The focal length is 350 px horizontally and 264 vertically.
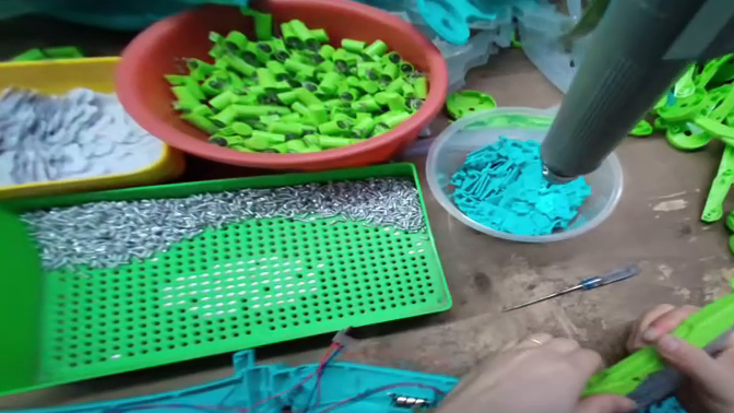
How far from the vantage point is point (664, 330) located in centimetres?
15.7

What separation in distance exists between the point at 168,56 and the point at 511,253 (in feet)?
0.96

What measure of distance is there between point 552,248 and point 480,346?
0.388 feet

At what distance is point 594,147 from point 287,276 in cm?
23.6

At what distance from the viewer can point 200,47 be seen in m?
0.34

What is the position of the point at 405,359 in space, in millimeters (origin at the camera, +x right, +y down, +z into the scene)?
(22, 142, 250)

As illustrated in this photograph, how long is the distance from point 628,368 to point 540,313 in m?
0.08

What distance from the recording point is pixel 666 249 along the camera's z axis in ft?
0.78

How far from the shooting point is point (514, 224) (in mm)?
260

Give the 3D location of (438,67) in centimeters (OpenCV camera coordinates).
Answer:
(5.2, -13.4, 28.0)

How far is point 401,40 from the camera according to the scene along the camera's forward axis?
0.31m

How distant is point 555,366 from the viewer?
15.6 centimetres

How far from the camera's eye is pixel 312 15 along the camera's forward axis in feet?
1.11

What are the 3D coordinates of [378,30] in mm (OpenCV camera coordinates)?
(14, -183, 327)

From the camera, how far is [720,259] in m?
0.22

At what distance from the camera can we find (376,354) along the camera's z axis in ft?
0.85
